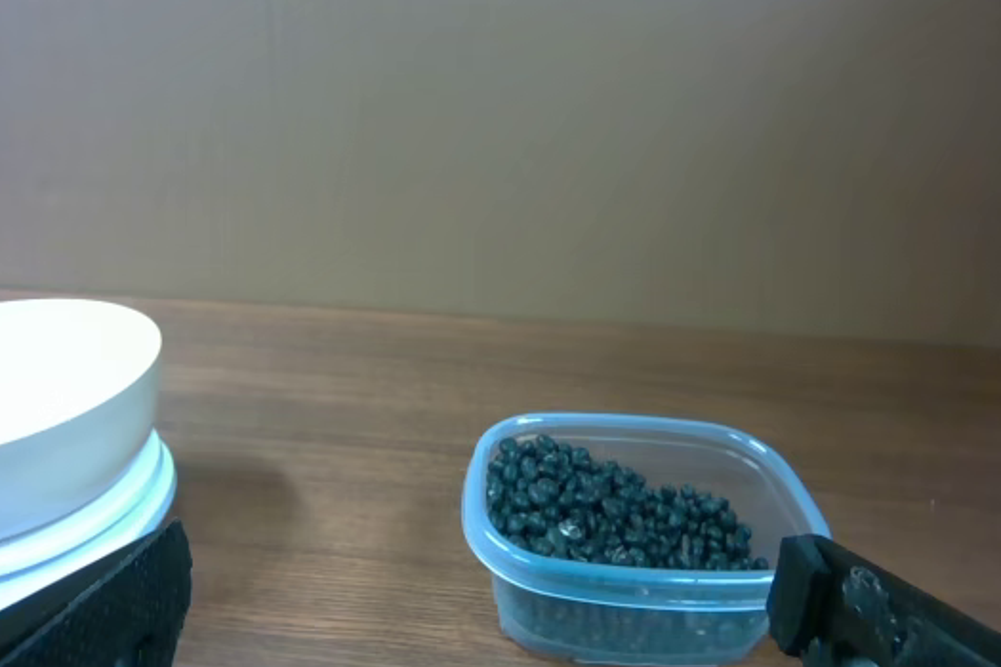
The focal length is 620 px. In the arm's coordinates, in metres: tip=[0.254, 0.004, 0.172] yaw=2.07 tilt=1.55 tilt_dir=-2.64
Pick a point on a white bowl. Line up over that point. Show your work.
White bowl: pixel (21, 376)
Where the gripper would land: below the image
Offset right in the image ≈ -0.278 m
Offset up in the image ≈ 0.248 m
Image right, in the arm's axes = (cos(yaw), sin(yaw)) = (cos(2.07), sin(2.07)) = (-0.479, 0.878)
Image up, in the arm's axes = (-sin(yaw), cos(yaw)) = (-0.878, -0.479)
Move = offset right * image right + offset up * image up = -0.278 * (-0.479, 0.878) + 0.248 * (-0.878, -0.479) = (-0.085, -0.363) m
New position = tip + move = (0.254, 0.004) + (-0.085, -0.363) = (0.169, -0.359) m
Length of the move = sqrt((-0.085)^2 + (-0.363)^2) = 0.373 m
Lined up before moving (within 0.02 m)? 0.373 >= 0.02, so no
